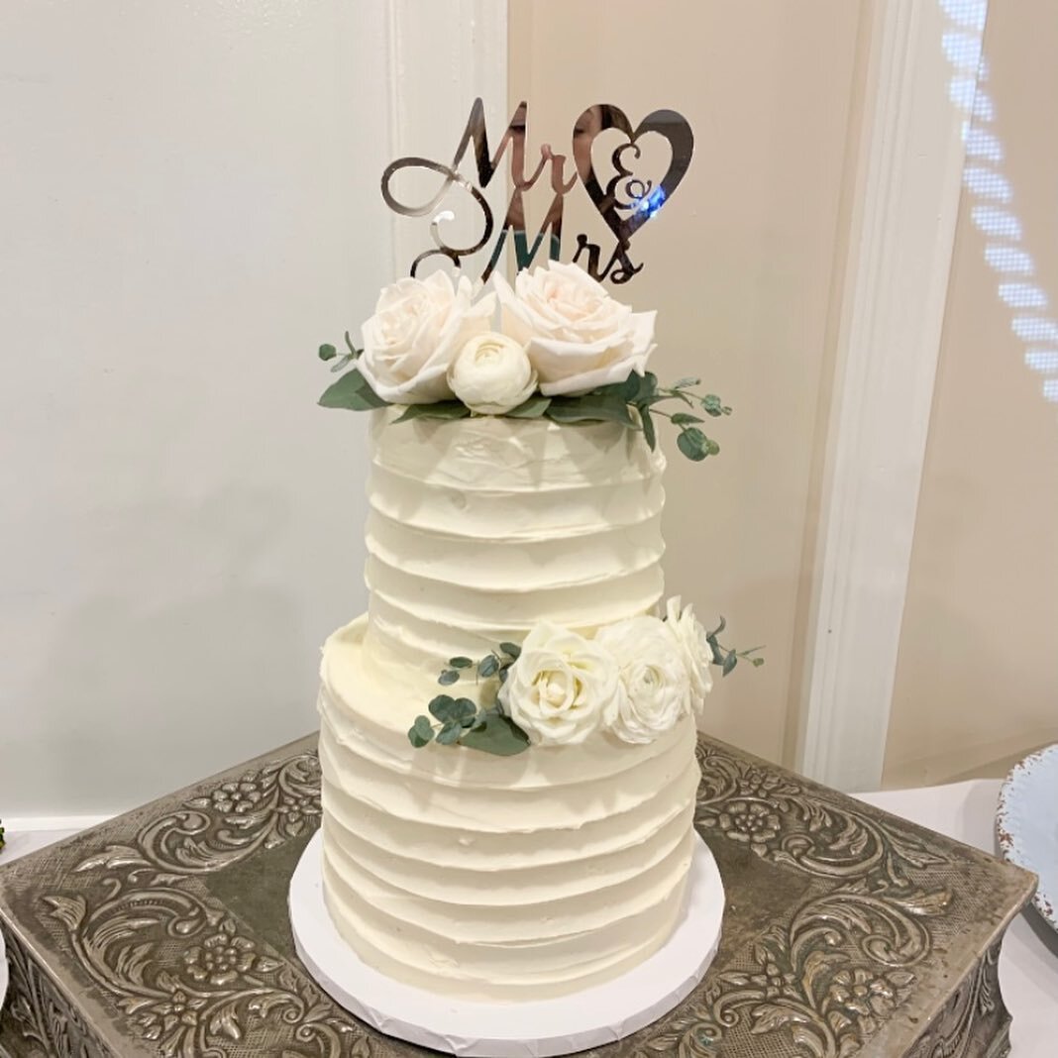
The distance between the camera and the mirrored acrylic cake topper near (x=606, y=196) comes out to 0.871 meters.
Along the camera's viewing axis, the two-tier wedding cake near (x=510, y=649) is 0.820 meters out.
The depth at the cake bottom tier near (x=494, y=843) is 0.837 meters.
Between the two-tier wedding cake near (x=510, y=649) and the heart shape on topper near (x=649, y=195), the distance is 0.272 meters.
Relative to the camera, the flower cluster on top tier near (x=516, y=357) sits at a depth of 0.791 meters.
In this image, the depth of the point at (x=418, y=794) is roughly 0.845 meters.
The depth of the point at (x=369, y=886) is 0.882 meters.
